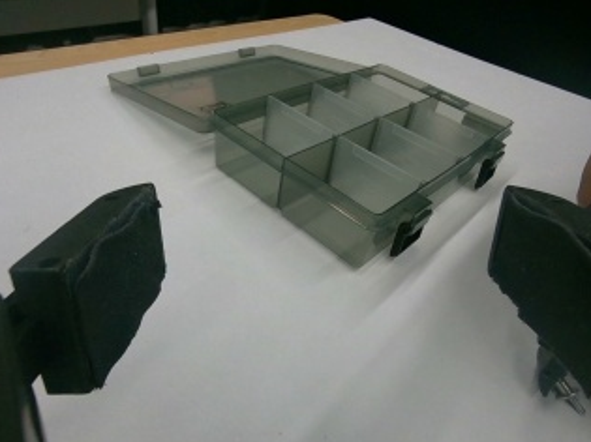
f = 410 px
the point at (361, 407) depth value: 0.171 meters.
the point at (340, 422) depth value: 0.165 meters.
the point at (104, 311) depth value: 0.070 meters.
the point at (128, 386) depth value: 0.163 meters.
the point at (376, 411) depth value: 0.170 meters.
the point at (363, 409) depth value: 0.170 meters.
